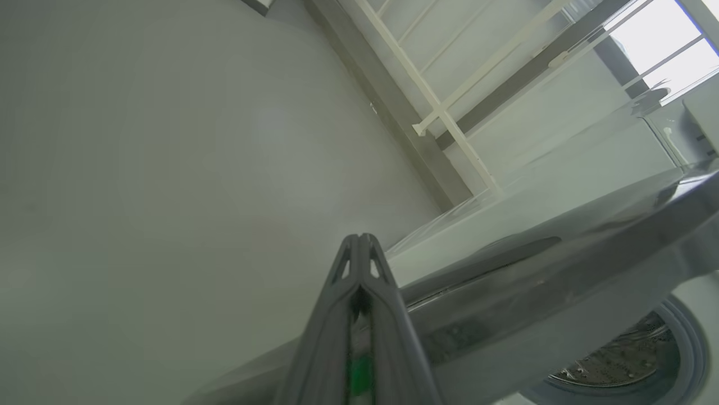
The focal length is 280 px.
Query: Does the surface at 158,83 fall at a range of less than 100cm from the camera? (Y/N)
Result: Y
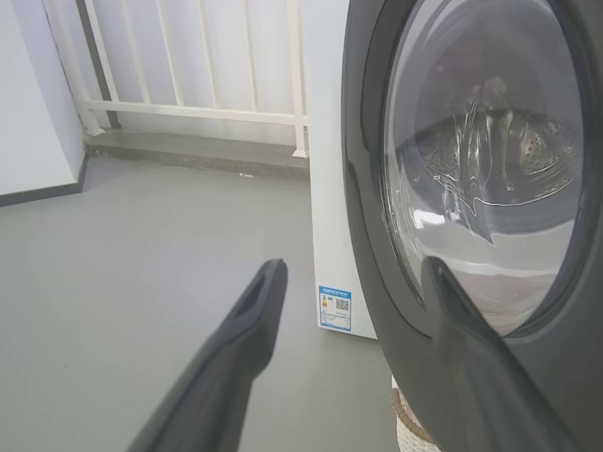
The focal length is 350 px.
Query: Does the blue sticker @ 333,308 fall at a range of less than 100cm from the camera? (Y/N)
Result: Y
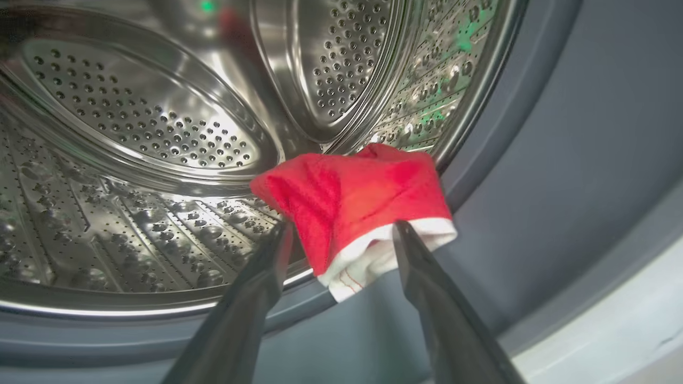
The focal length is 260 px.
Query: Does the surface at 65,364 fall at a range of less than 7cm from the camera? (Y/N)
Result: N
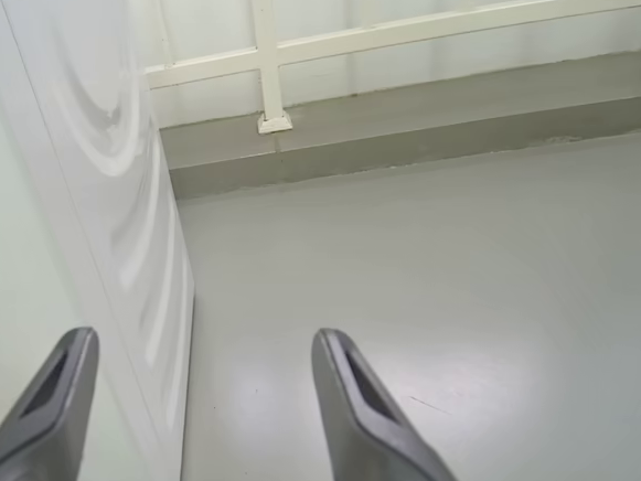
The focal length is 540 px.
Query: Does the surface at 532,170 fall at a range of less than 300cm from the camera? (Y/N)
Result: Y
